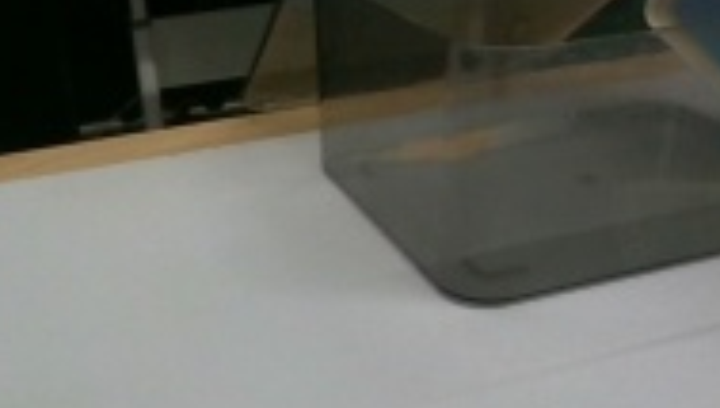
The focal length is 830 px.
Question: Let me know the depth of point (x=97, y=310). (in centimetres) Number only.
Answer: 31.9

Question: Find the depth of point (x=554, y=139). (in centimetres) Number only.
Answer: 29.7

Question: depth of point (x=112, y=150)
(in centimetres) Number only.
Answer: 51.2

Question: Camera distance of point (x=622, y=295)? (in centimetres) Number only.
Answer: 33.0

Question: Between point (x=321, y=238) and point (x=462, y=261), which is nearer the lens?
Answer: point (x=462, y=261)

